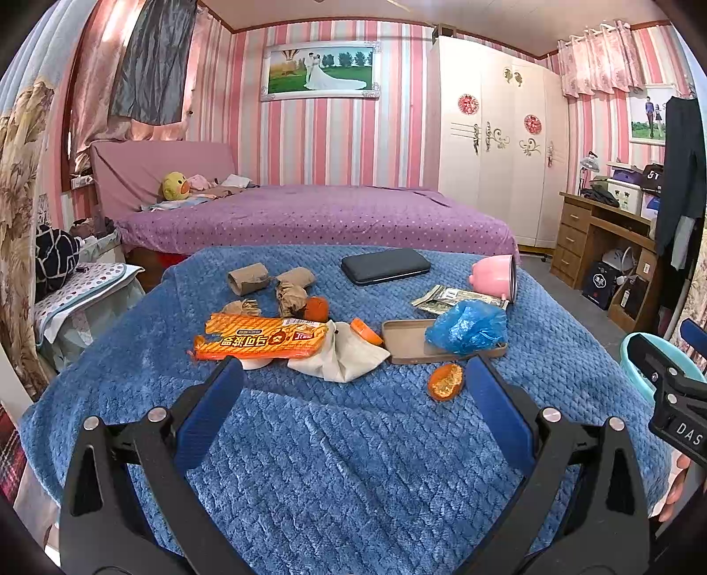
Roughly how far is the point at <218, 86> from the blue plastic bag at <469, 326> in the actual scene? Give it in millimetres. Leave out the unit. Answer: 3402
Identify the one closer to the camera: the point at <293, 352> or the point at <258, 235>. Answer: point at <293, 352>
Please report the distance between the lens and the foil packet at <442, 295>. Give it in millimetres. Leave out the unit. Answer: 397
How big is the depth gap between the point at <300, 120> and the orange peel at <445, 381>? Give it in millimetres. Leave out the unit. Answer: 2366
